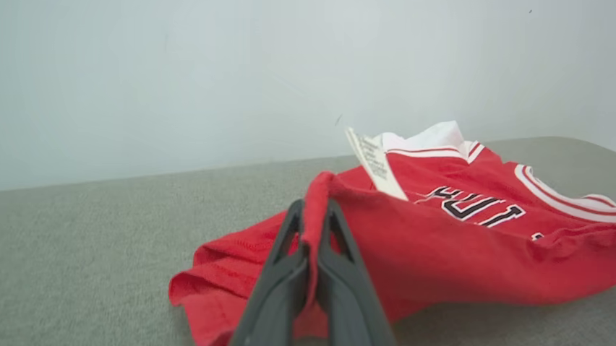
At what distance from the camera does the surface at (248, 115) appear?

571mm, roughly.

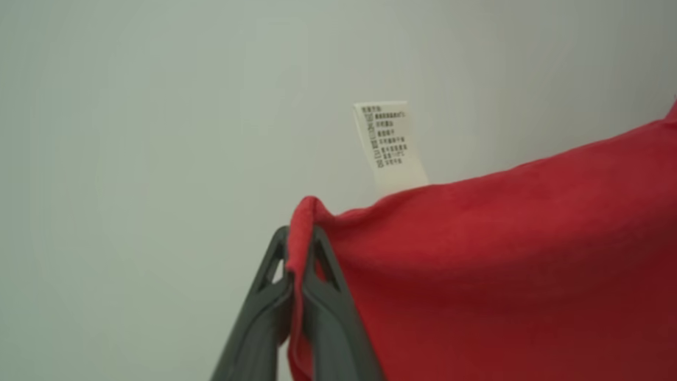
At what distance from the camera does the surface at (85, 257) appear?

316mm, roughly.

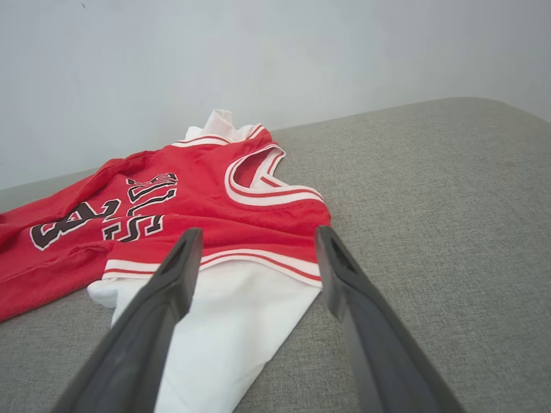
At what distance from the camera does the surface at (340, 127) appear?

395mm, roughly.

